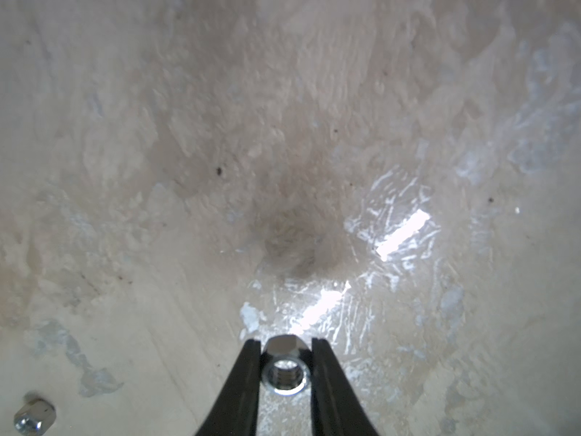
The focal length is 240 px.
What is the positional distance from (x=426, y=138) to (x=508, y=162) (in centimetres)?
3.4

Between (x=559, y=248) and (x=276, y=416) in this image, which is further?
(x=276, y=416)

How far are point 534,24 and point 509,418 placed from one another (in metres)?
0.17

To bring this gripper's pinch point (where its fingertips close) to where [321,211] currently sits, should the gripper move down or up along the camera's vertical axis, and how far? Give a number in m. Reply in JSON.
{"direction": "up", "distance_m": 0.053}

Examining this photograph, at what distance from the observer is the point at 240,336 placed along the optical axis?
13.2 centimetres

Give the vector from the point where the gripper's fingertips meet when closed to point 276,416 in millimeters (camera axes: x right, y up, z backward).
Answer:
(-7, -59, -49)

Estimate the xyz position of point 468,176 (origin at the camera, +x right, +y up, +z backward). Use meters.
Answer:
(0.073, 0.016, -0.102)

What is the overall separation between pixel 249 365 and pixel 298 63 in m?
0.10

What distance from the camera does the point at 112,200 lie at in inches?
4.68

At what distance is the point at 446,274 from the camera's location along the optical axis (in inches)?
4.46

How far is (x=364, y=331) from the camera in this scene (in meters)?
0.12

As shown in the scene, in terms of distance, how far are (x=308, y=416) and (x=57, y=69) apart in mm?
206

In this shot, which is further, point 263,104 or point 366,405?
point 366,405

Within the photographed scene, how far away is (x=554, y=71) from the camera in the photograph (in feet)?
0.30

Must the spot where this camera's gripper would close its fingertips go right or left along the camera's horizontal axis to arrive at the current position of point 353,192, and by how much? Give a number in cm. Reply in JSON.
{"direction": "right", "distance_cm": 2.9}

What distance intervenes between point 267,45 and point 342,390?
0.11 meters

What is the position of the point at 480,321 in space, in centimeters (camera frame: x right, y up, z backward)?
(9.0, -4.6, -11.8)

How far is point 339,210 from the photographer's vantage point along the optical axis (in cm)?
11.0

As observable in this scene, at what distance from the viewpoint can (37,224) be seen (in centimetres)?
12.6

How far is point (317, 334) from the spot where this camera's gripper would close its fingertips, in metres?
0.04

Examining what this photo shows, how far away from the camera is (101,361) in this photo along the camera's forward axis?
0.15m

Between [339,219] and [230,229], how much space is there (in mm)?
51

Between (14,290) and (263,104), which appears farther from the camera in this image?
(14,290)

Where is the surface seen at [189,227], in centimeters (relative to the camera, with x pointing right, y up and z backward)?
(-4.9, -0.4, -11.9)

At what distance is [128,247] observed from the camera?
12.5 cm
